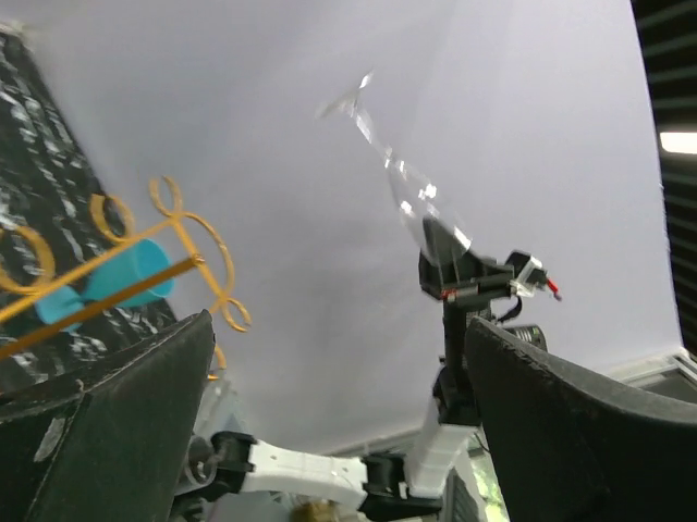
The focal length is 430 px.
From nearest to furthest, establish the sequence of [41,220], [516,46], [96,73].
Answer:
1. [41,220]
2. [516,46]
3. [96,73]

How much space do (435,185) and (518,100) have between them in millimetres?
200

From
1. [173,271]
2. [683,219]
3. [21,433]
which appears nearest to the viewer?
[21,433]

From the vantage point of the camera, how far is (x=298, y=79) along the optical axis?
0.76m

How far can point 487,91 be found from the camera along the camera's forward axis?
733 millimetres

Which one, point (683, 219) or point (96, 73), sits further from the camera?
point (683, 219)

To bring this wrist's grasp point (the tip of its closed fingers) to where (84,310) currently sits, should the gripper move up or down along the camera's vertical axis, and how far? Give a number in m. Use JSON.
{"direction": "down", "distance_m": 0.024}

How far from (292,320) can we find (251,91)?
1.492 ft

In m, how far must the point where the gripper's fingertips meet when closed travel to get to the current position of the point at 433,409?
0.49

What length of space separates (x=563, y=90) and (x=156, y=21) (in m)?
0.72

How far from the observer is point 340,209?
2.693 ft

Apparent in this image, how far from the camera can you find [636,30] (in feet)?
2.26

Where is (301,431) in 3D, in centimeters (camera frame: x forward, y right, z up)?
(99.2, -9.2, -39.0)

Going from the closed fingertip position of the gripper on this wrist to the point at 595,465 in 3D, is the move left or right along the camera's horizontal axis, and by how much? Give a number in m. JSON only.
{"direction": "right", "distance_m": 0.044}

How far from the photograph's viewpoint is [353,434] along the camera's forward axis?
0.98m

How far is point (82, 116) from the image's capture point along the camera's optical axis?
2.600 feet

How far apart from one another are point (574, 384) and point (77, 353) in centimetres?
68.3

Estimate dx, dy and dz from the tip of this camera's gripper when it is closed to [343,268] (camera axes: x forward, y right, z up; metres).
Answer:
(0.708, 0.008, 0.011)

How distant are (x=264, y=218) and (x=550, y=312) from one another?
23.98 inches

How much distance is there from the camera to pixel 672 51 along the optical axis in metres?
2.88

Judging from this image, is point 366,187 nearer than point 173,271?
No

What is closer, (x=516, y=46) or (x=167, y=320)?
(x=516, y=46)

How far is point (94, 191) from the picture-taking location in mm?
761

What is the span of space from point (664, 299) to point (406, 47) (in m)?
0.71

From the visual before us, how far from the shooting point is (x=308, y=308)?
2.922ft

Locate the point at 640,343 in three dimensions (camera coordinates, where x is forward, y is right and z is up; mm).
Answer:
(893, 636, -168)

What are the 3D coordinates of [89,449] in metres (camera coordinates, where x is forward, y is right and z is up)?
(0.078, -0.046, -0.034)
